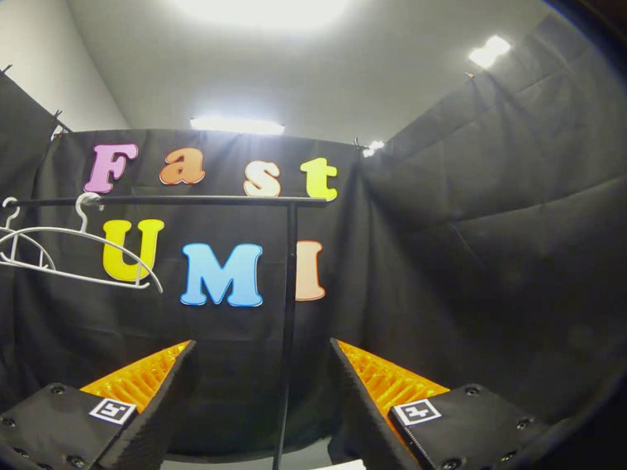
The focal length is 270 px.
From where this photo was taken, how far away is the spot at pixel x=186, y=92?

Roughly 214.3 cm.

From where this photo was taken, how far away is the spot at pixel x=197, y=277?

Roughly 99.7 cm.

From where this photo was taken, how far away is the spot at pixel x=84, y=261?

Roughly 82.1 cm.

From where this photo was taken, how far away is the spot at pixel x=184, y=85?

Roughly 204.1 cm.

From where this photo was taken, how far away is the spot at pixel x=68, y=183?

Roughly 87.1 cm.

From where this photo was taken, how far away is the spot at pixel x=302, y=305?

Roughly 112.1 cm.

